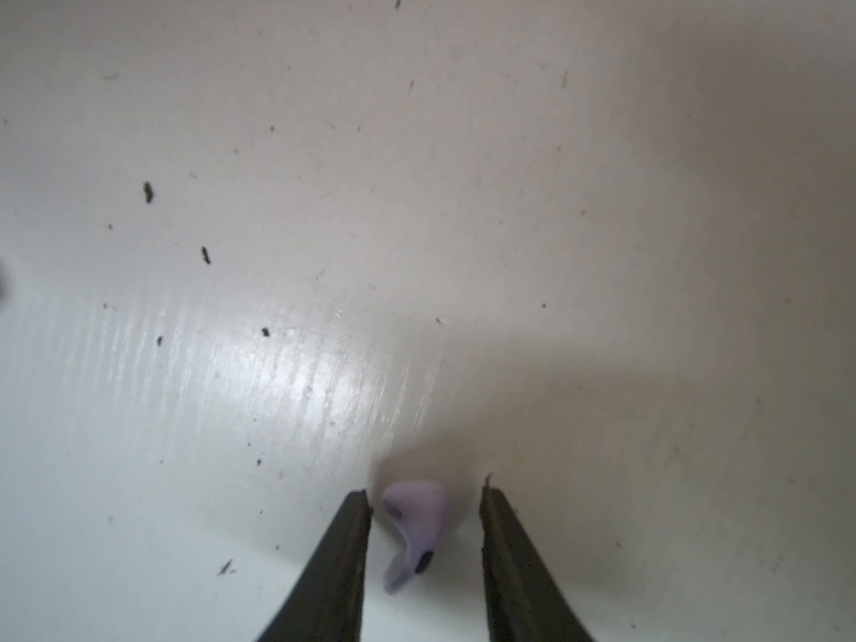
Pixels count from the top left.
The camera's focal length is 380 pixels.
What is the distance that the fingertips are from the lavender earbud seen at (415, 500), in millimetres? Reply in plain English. Measured at the fingertips, my distance to the lavender earbud seen at (415, 500) is 5mm.
